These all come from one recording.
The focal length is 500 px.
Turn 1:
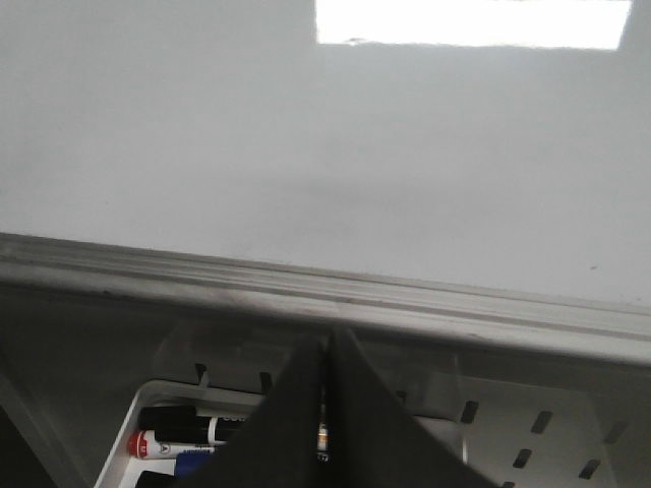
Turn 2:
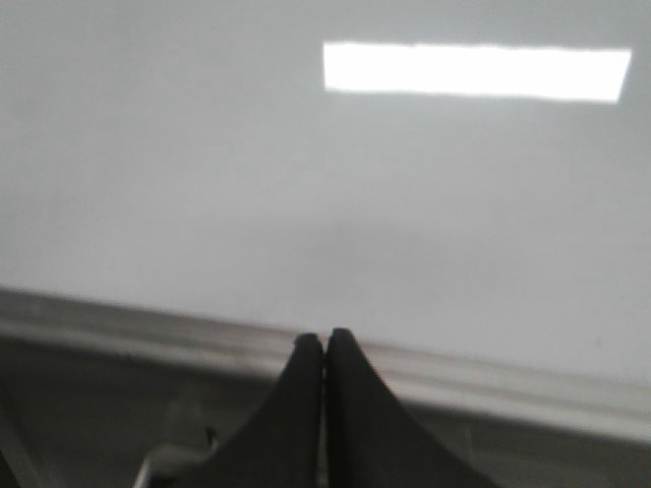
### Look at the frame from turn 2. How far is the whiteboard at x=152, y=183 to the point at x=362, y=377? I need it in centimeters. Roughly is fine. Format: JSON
{"answer_cm": 16}

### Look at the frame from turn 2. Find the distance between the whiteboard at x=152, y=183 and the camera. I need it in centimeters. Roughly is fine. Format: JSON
{"answer_cm": 22}

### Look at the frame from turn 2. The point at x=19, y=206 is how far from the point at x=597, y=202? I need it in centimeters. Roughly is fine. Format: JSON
{"answer_cm": 24}

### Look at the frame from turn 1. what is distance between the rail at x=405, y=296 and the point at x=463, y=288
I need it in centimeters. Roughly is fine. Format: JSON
{"answer_cm": 2}

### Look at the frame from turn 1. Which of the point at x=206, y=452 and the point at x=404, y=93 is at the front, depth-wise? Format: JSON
{"answer": "point at x=404, y=93"}

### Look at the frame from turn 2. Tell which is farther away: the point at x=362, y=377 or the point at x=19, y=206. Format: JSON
{"answer": "point at x=19, y=206"}

